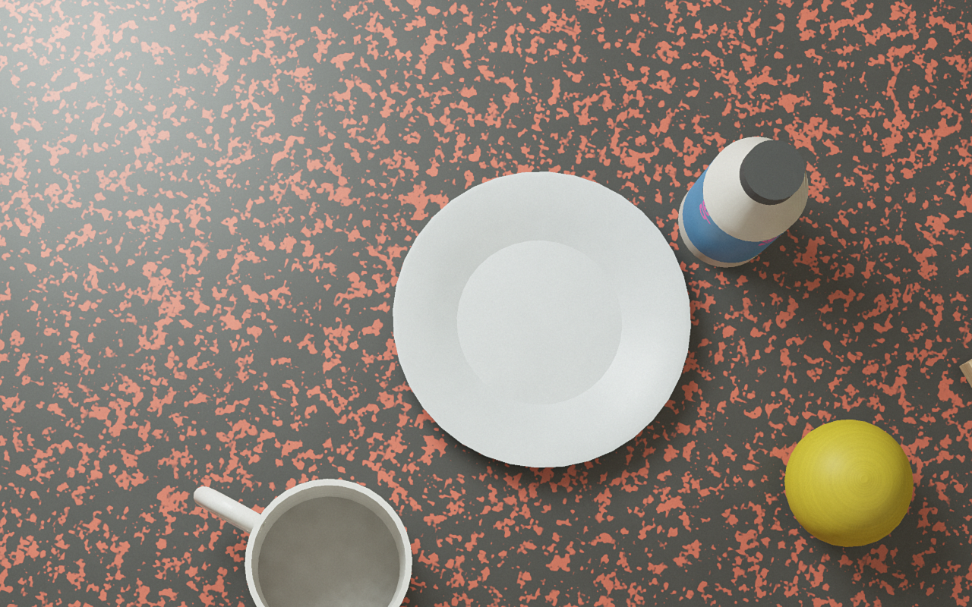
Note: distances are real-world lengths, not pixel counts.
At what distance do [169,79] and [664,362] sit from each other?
0.31 metres

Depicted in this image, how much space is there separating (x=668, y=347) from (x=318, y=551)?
0.707 ft

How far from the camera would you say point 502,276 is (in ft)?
3.79

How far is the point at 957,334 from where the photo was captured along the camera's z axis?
46.18 inches

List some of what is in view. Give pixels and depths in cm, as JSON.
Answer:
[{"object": "bottle", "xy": [743, 201], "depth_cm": 106.0}, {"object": "ball", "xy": [848, 483], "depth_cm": 109.0}]

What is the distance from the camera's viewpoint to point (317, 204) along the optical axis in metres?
1.16

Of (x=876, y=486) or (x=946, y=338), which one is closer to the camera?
(x=876, y=486)

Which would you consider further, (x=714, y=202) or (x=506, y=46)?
(x=506, y=46)

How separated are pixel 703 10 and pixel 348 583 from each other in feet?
1.22

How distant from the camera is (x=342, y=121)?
1166 millimetres

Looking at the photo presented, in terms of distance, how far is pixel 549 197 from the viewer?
3.784ft

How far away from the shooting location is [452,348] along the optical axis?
3.758ft

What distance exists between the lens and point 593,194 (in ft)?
3.78

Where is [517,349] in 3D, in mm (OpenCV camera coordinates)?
(17, 25, 1150)

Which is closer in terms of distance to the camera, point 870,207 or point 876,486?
point 876,486

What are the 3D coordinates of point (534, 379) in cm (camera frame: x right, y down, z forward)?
(2.6, 4.1, 114.9)

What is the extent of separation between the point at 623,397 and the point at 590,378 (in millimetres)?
22

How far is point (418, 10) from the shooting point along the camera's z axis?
1179 millimetres
